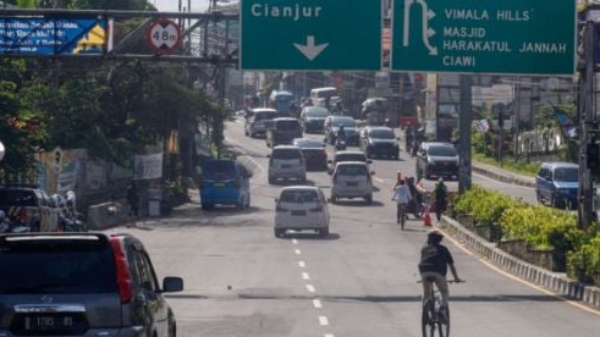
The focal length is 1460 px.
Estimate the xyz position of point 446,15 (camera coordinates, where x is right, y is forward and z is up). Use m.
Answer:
(3.52, 35.21, 3.68)

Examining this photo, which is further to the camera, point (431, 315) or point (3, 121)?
point (3, 121)

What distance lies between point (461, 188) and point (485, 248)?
9.48 metres

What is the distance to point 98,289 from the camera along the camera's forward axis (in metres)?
13.4

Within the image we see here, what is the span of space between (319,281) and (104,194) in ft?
105

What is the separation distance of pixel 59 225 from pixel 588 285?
58.1 feet

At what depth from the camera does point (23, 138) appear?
152ft

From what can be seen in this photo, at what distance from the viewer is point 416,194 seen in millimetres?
57317

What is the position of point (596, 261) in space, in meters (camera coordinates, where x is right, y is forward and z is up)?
(6.12, 30.16, -1.93)

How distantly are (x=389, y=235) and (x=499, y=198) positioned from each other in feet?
19.5

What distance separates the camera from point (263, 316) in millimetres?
26137

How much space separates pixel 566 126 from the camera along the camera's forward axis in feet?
234

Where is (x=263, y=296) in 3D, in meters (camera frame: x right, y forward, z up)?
(-0.77, 30.79, -2.69)

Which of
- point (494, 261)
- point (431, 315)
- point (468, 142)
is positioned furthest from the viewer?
point (468, 142)

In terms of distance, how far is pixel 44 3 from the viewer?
238 ft

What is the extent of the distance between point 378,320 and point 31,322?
42.9 feet

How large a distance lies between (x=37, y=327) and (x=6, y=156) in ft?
108

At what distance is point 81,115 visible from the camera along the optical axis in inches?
2360

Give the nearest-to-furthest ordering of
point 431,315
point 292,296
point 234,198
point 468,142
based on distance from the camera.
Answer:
1. point 431,315
2. point 292,296
3. point 468,142
4. point 234,198

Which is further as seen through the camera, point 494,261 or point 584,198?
point 494,261

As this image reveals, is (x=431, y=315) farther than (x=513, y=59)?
No

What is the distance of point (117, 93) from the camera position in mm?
67348

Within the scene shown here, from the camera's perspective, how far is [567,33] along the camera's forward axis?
116 ft
